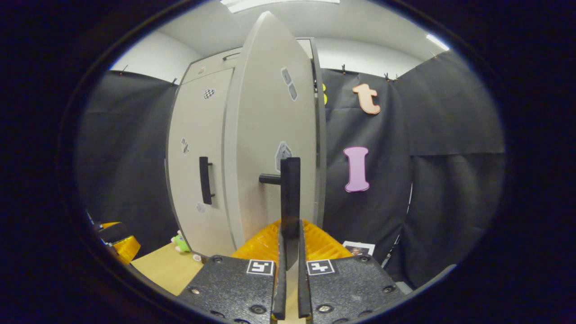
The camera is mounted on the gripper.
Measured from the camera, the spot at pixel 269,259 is 0.07 metres away.
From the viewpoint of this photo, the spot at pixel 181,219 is 0.16 metres away.
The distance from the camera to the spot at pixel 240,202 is 0.11 metres.
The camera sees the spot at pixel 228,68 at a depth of 0.14 metres.
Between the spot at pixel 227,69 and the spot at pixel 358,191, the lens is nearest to the spot at pixel 227,69.
